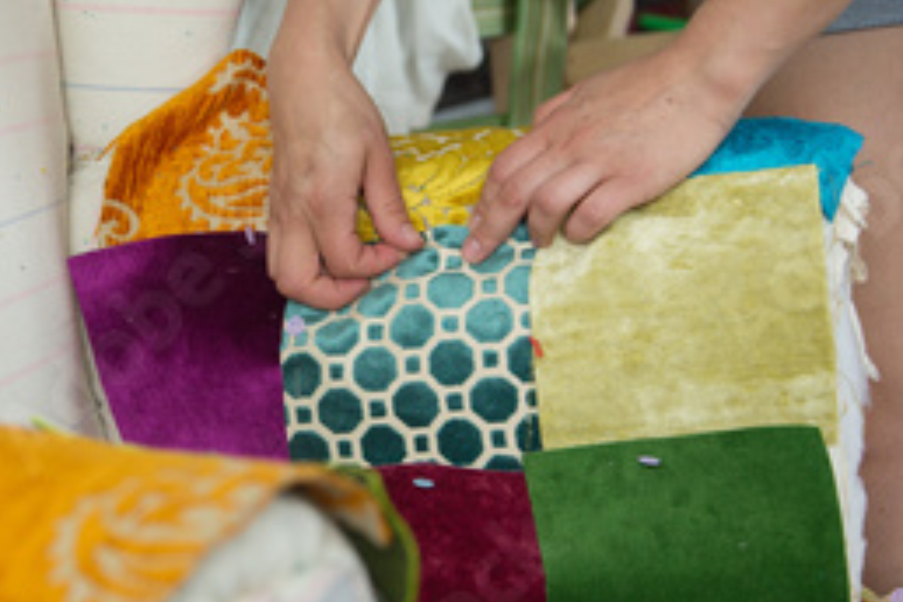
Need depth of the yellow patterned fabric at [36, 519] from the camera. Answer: roughly 81.7 centimetres
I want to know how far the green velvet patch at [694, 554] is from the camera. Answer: roughly 109.5 centimetres
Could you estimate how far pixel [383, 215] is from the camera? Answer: roughly 117.0 centimetres
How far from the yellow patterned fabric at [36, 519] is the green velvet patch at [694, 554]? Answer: roughly 40.2 centimetres
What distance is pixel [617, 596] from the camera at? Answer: roughly 110.8 centimetres
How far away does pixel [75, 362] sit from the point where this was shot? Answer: roughly 125.6 centimetres
